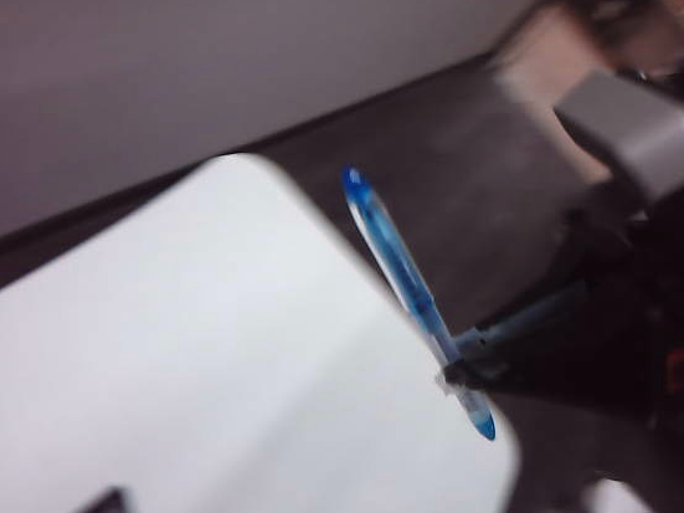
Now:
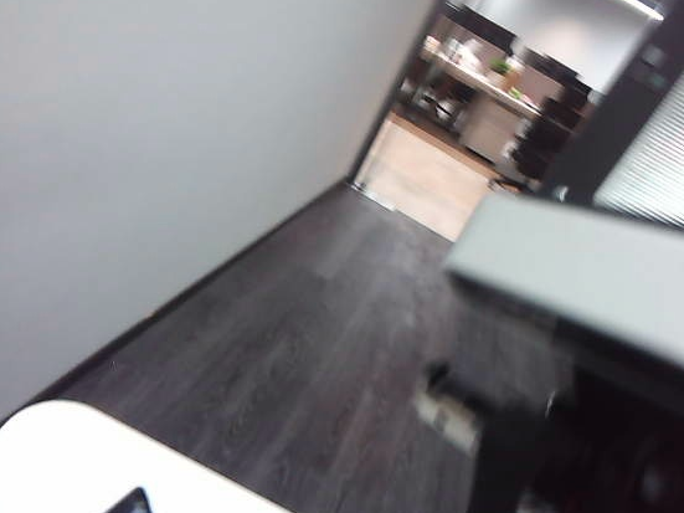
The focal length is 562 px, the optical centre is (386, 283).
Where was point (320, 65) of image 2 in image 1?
out of view
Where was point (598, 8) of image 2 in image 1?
out of view
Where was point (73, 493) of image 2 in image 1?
[264, 228]
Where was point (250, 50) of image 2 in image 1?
out of view
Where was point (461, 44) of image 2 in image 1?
out of view
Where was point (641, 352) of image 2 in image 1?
on the gripper
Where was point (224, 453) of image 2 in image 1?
hidden
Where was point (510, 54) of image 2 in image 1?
out of view
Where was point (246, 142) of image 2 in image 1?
out of view
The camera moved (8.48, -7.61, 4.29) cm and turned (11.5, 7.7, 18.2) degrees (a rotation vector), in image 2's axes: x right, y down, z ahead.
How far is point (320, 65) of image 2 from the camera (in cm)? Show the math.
In image 1: out of view, so can't triangulate
Depth by eye: about 167.9 cm
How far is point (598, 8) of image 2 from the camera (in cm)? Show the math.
In image 1: out of view, so can't triangulate
Depth by eye: about 409.2 cm
